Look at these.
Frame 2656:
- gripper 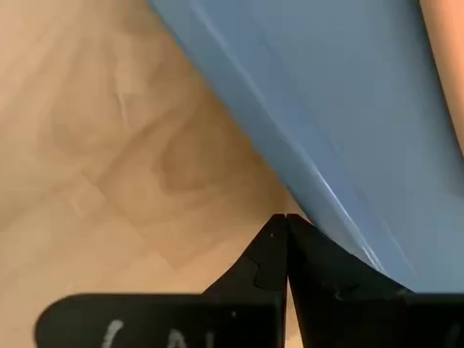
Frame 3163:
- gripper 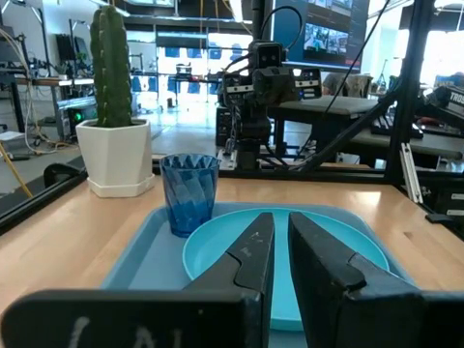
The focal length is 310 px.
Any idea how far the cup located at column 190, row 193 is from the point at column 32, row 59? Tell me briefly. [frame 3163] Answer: About 184.0 inches apart.
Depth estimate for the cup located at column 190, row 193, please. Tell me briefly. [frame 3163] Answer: Roughly 17.3 inches.
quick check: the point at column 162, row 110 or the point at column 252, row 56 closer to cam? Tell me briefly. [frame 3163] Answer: The closer one is the point at column 252, row 56.
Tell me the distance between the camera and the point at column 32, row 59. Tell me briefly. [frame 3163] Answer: That's 162.3 inches.
